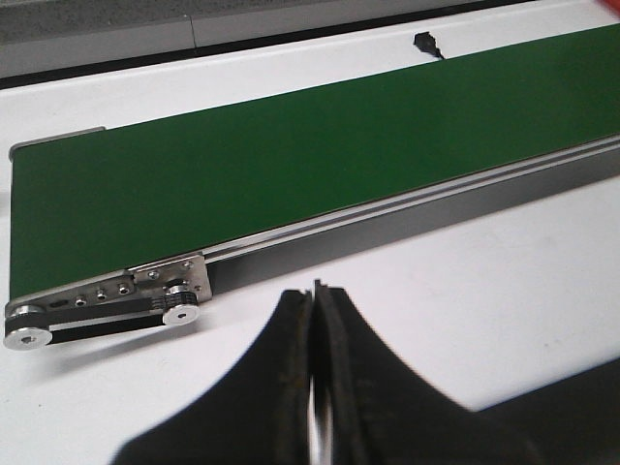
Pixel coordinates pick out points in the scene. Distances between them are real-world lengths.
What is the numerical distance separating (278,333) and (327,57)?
562mm

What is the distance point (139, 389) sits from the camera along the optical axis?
1.155 feet

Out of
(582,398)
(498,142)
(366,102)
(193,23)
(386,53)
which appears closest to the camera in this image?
(582,398)

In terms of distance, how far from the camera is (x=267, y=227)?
0.360 meters

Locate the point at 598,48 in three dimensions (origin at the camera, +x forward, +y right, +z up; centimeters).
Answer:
(51.0, 30.6, 17.3)

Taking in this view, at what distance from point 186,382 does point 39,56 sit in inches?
16.49

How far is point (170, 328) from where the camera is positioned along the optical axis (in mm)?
382

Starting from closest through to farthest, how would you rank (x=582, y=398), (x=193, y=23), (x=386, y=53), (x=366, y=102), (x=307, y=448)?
(x=307, y=448) < (x=582, y=398) < (x=366, y=102) < (x=193, y=23) < (x=386, y=53)

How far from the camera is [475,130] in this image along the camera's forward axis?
42.9cm

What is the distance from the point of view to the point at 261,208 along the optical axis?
0.371 meters

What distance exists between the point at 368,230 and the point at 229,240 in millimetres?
138

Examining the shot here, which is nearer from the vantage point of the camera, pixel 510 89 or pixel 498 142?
pixel 498 142

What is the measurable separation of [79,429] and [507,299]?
342mm

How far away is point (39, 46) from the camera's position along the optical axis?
0.537 meters

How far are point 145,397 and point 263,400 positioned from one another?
0.320 m

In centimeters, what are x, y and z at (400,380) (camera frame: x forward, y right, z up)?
(7.6, 1.4, -2.7)

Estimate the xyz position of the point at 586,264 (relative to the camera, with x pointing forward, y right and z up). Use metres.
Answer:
(0.425, 0.245, -0.048)

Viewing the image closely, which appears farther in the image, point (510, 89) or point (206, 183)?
point (510, 89)

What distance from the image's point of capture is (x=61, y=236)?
1.147 ft

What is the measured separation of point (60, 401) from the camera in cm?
34.6

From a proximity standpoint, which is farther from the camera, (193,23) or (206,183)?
(193,23)

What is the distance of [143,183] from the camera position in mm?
383

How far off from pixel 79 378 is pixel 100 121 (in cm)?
28.6
